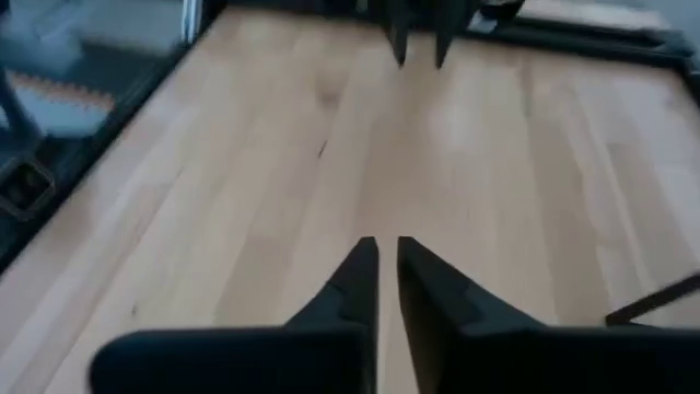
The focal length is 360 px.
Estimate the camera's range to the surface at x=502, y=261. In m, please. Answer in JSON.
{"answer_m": 0.331}
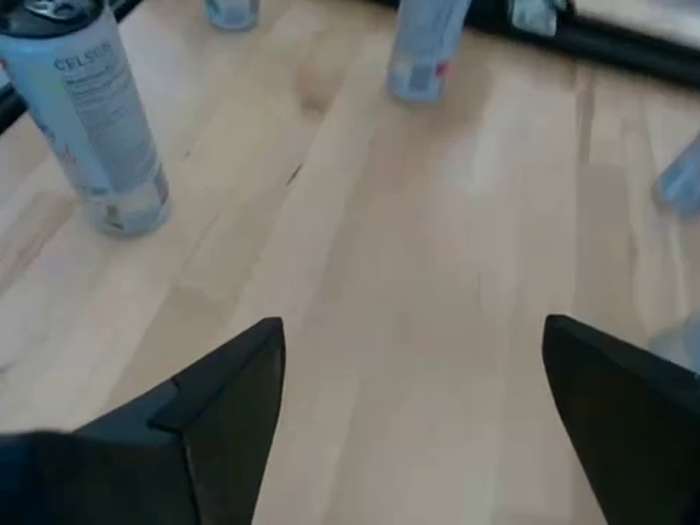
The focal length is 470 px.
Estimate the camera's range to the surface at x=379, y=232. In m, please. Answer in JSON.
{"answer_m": 0.371}
